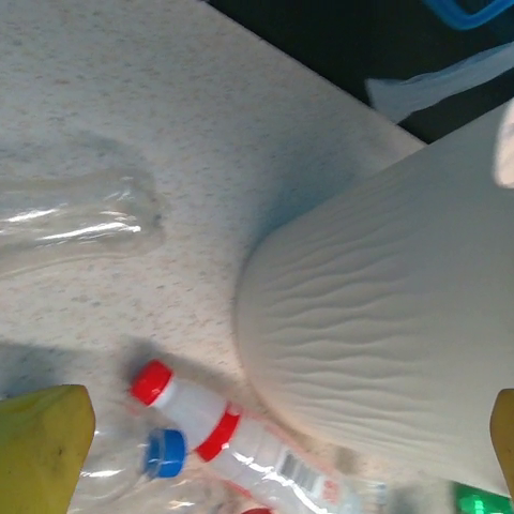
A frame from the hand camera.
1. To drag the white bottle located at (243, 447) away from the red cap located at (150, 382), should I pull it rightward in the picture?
Yes
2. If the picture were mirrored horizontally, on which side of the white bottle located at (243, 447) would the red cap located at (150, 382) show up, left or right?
Right
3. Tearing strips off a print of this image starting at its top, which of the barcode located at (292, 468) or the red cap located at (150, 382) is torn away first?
The red cap
